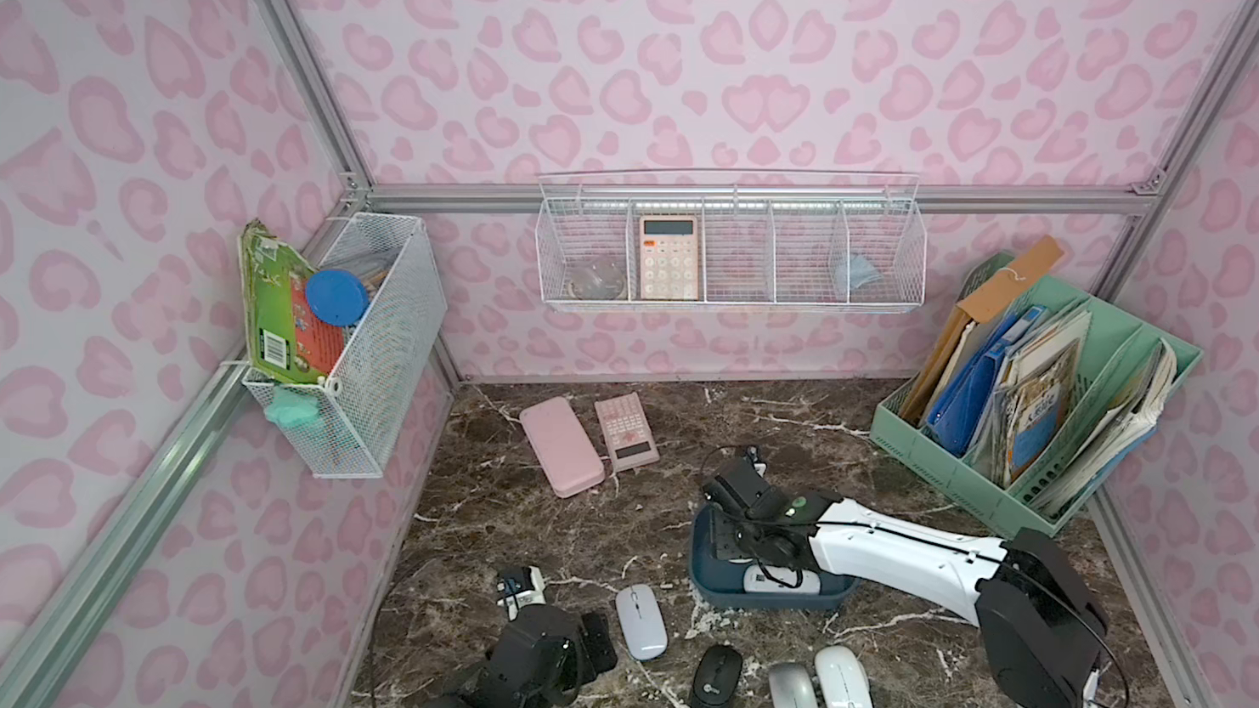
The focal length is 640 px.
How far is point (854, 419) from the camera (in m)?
1.163
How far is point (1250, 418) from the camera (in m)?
0.836
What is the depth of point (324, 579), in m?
0.893
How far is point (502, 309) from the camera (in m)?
1.153
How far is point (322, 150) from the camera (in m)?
0.883
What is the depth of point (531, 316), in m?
1.158
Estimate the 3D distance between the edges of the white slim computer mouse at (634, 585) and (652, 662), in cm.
11.0
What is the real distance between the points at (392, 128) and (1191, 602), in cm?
134.7
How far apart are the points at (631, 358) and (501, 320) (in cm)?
24.7
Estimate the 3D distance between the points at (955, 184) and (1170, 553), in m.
0.661
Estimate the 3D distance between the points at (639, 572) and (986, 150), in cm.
81.6
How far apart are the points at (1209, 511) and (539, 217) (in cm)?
104.6
